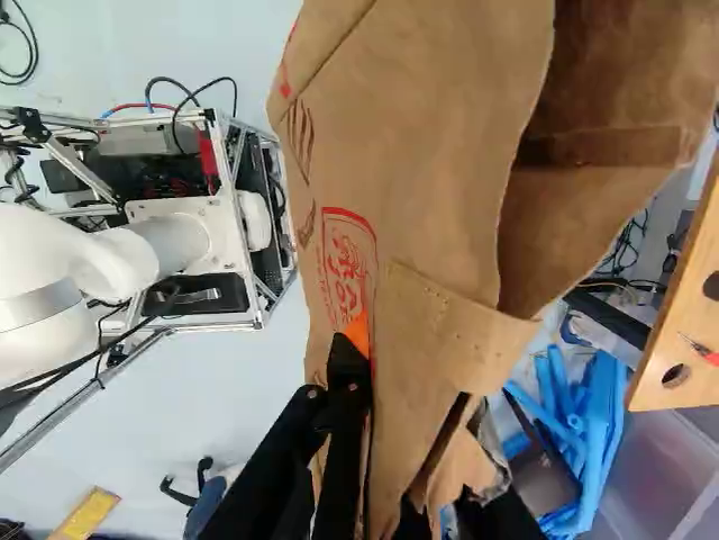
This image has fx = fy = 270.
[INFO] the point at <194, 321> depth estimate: 30.4 inches
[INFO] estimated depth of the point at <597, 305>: 40.5 inches
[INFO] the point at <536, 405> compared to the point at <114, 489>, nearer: the point at <536, 405>
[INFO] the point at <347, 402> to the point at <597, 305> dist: 50.0 inches
